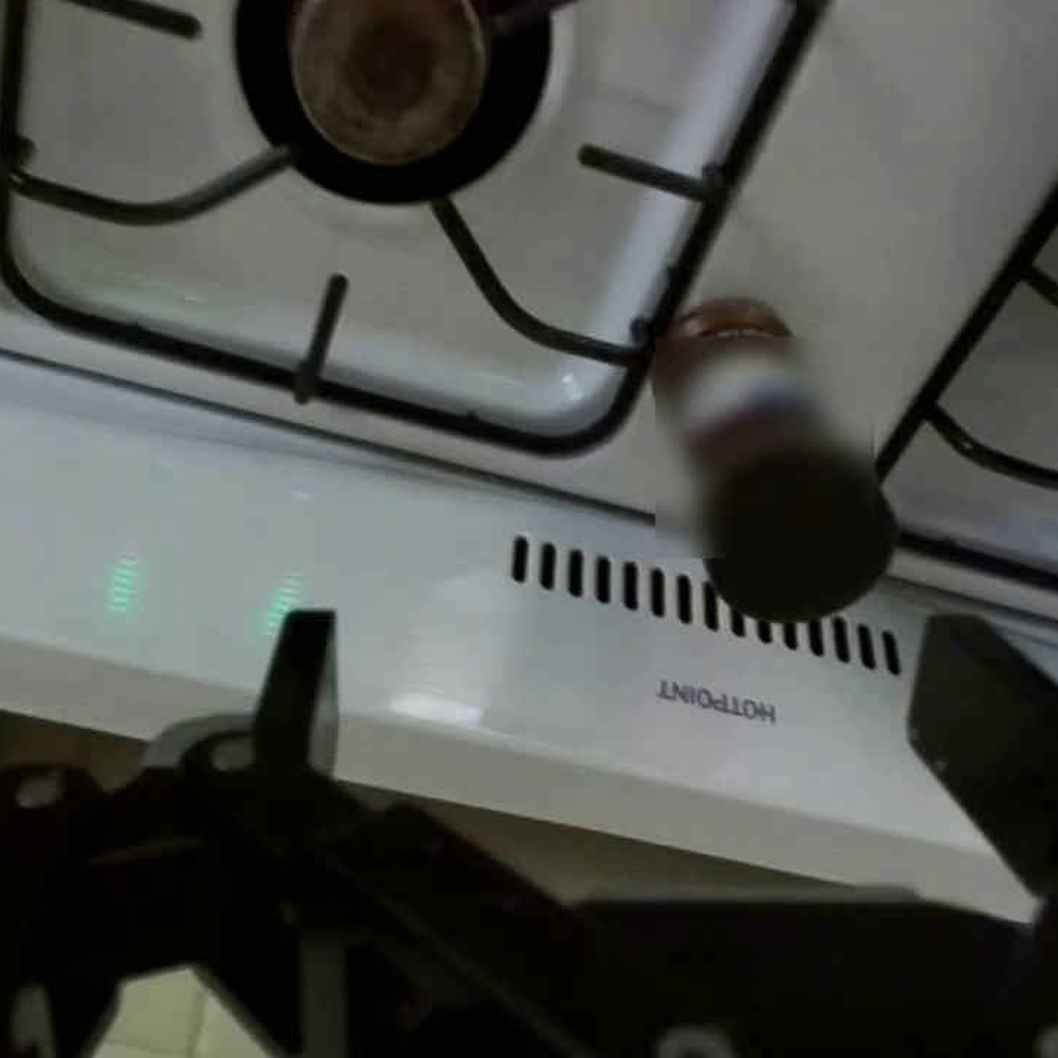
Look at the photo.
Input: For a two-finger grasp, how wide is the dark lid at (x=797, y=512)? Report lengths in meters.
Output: Around 0.047m
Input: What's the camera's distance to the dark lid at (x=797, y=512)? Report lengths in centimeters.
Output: Around 27.8cm
